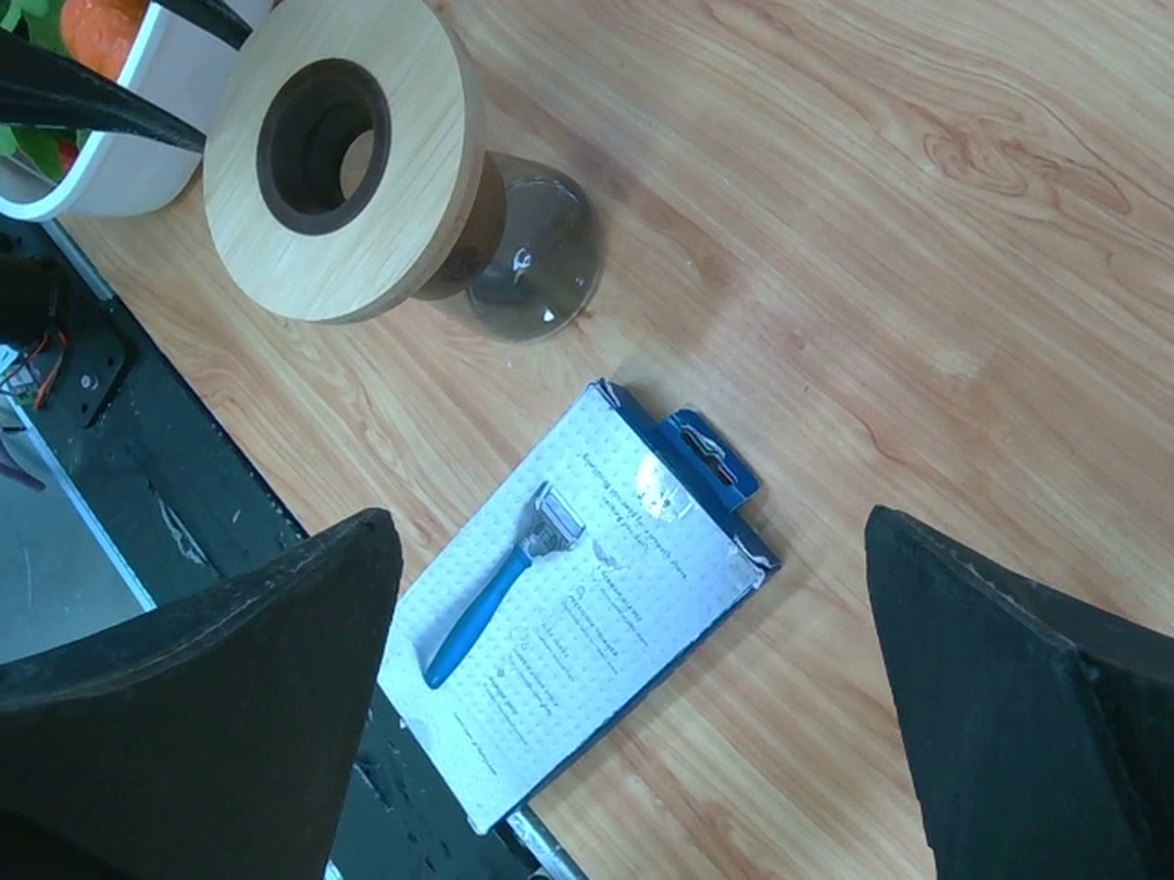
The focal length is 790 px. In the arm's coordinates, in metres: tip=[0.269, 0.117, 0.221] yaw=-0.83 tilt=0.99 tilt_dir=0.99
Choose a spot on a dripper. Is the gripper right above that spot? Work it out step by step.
Dripper: at (437, 202)
Where the gripper would land: (802, 504)
Gap right in the image ≈ -0.087 m
Gap up in the image ≈ 0.099 m
Image right, in the arm's axes = (cos(yaw), sin(yaw)) = (cos(-0.83), sin(-0.83)) = (0.675, -0.738)
Image up, in the arm's axes = (-sin(yaw), cos(yaw)) = (0.738, 0.675)
Move = gap right × image right + gap up × image up = -0.087 × (0.675, -0.738) + 0.099 × (0.738, 0.675) = (0.014, 0.131) m
New position = tip + move = (0.269, 0.117) + (0.014, 0.131) = (0.283, 0.248) m
Distance to move = √(0.014² + 0.131²) = 0.132 m
Lined up (within 0.02 m)? 0.132 ≥ 0.02, so no
